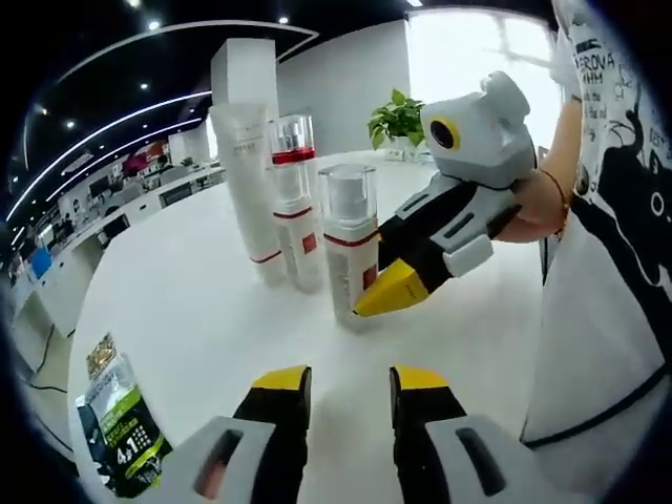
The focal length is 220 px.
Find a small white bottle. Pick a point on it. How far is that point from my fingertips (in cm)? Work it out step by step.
Where the fingertips would meet: pixel (341, 349), depth ≈ 12.4 cm
Small white bottle: pixel (349, 184), depth ≈ 11.3 cm
Ahead = object depth - fingertip depth = 11.3 - 12.4 = -1.1 cm
Right of the fingertips ≈ 0.4 cm
Down from the fingertips ≈ -9.3 cm
Straight-line distance = √(ahead² + right² + down²) = √((-1.1)² + 0.4² + (-9.3)²) = 9.4 cm
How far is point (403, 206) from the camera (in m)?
0.183
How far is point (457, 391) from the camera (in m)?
0.120
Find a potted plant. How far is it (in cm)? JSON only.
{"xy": [395, 121], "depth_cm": 89.5}
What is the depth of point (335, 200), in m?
0.120
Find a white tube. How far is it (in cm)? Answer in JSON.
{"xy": [238, 123], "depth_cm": 14.3}
